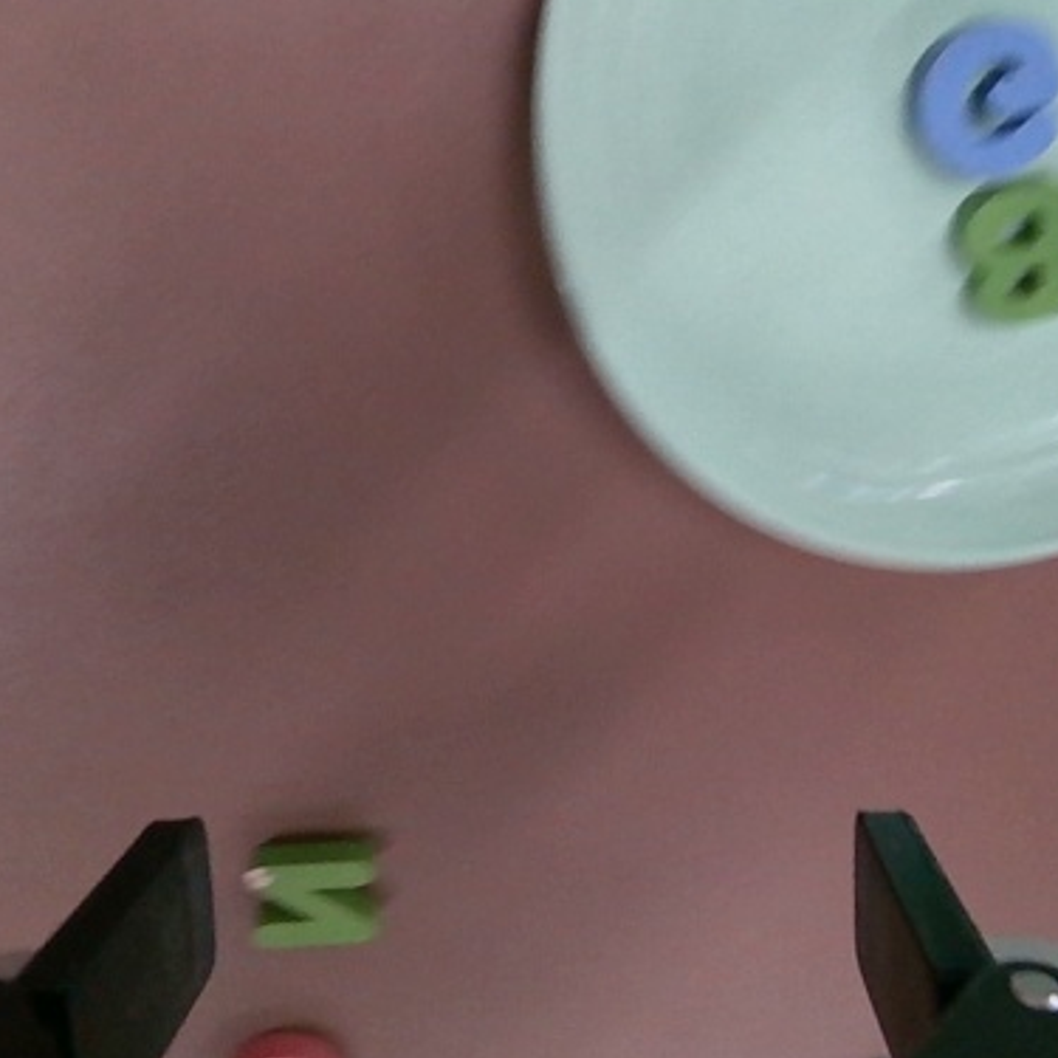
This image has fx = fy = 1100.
> Do you know how wide the blue letter is? Tell me briefly.
Best guess: 2.9 cm.
> Say the depth of the mint plate. Tell me briefly.
23.9 cm from the camera.
